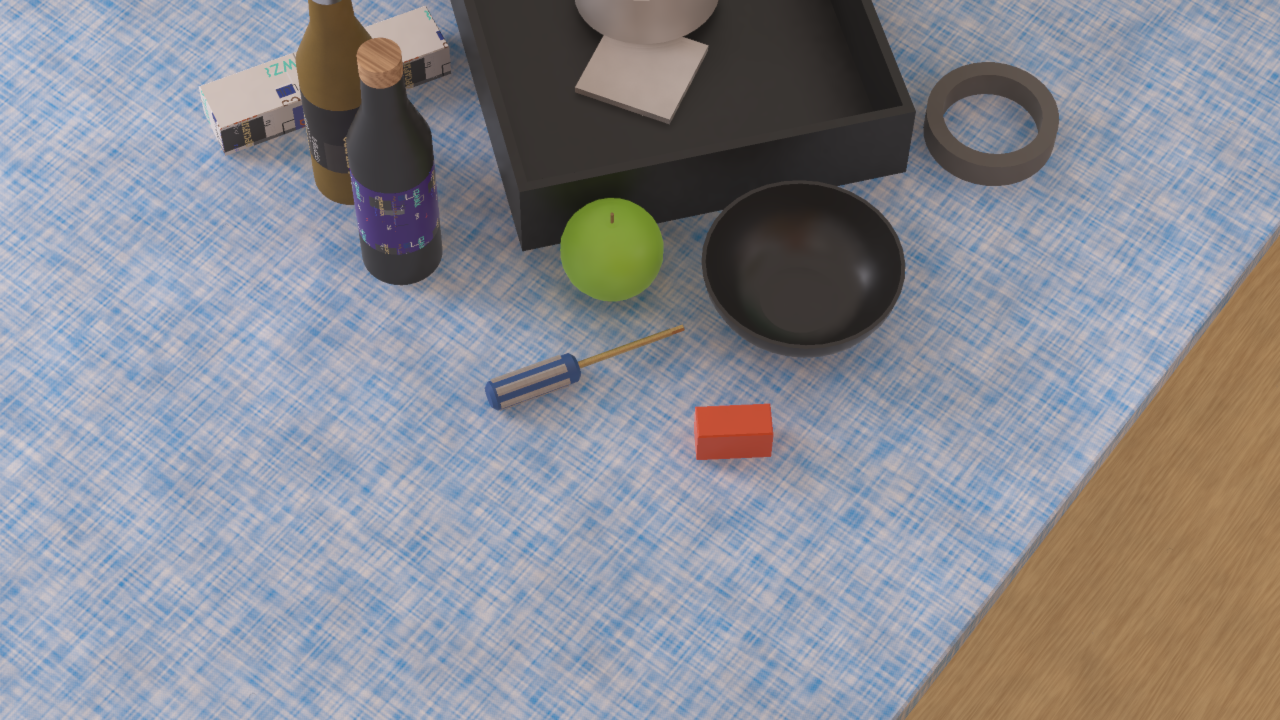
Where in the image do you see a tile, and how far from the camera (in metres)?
[642,75], 1.992 metres

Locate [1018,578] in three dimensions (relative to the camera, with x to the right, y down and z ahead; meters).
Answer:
(0.367, 0.212, 2.494)

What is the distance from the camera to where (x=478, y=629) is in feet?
5.73

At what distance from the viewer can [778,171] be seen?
75.30 inches

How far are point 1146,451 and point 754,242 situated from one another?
2.666ft

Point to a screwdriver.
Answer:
(553,374)

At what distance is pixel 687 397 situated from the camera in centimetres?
184.7

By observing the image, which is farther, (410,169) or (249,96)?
(249,96)

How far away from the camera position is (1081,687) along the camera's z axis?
95.77 inches

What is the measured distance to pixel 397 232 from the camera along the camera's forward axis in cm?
183.9

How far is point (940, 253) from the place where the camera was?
75.47 inches

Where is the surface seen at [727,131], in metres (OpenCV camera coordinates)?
(0.067, -0.175, 1.972)

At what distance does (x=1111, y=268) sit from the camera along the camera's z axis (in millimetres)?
1911

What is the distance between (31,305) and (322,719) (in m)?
0.40

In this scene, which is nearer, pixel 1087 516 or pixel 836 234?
pixel 836 234

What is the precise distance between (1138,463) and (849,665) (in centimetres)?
90.8

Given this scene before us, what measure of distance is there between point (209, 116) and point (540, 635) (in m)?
0.50

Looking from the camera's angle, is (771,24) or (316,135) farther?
(771,24)

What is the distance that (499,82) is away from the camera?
1995 millimetres
